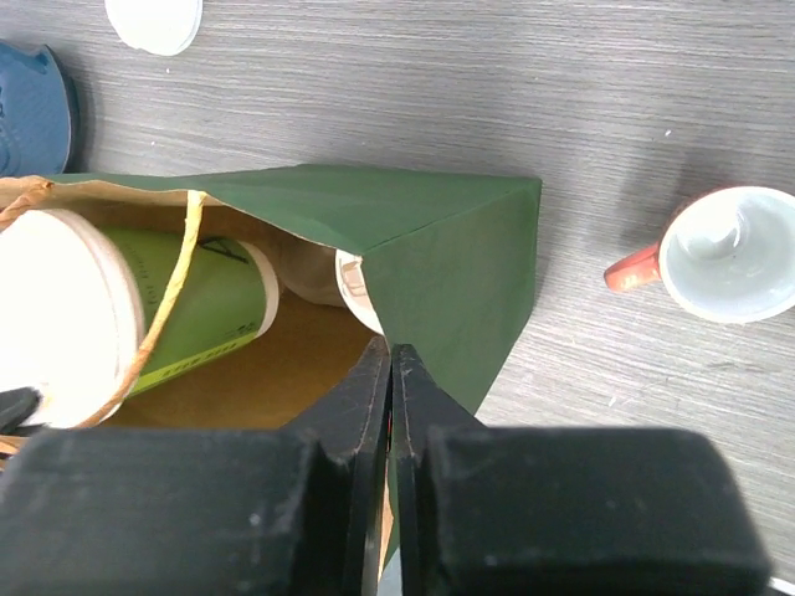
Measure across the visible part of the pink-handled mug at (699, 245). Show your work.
Actual size ≈ 6.1 cm
Edge pixels: (699, 196), (699, 316)
Size in the image = 316 − 196 = 120 px
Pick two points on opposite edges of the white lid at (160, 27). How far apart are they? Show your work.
Actual size ≈ 7.6 cm
Edge pixels: (114, 27), (198, 27)
Size in the image = 198 − 114 = 84 px
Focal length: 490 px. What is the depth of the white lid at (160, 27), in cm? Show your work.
Distance from the camera = focal length × actual size / size in the image = 490 × 7.6 / 84 = 44.3 cm
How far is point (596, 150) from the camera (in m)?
0.329
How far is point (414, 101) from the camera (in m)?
0.370
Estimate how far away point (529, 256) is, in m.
0.331
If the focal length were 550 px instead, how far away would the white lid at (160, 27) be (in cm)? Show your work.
Distance from the camera = focal length × actual size / size in the image = 550 × 7.6 / 84 = 49.8 cm
